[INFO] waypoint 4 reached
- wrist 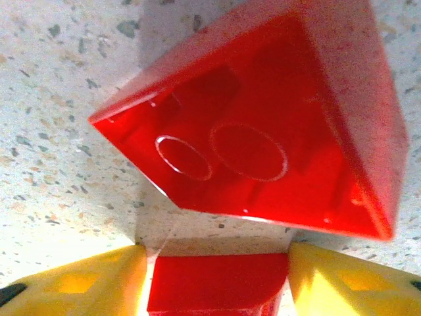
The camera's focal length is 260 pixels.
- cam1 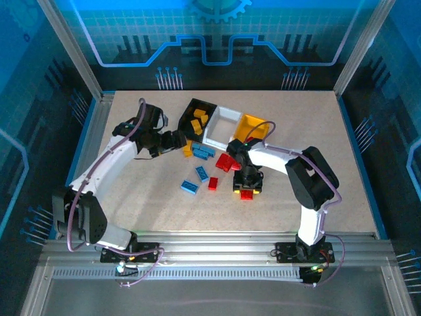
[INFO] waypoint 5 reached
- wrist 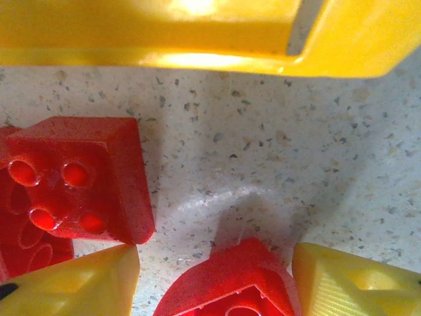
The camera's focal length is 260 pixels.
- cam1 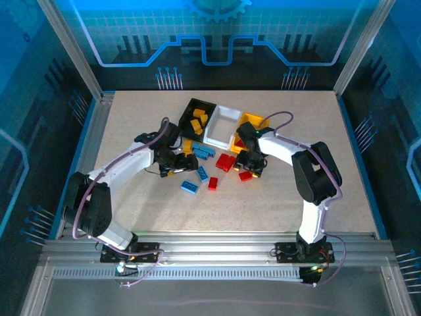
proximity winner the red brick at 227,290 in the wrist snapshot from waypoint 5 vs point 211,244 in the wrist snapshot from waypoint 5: the red brick at 227,290 in the wrist snapshot from waypoint 5
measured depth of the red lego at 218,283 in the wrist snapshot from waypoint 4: 8.5 cm
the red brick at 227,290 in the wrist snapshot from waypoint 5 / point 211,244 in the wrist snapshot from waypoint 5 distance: 2.4 cm
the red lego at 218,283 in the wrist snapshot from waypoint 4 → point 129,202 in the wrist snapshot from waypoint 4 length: 3.9 cm
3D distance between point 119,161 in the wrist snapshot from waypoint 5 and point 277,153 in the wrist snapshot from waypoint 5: 4.8 cm
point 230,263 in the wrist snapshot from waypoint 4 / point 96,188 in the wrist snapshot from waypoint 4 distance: 5.1 cm
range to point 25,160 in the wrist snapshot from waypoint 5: 6.8 cm
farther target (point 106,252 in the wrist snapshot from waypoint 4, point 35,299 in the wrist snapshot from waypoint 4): point 106,252 in the wrist snapshot from waypoint 4
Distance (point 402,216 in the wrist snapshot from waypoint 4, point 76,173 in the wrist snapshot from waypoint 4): 10.1 cm
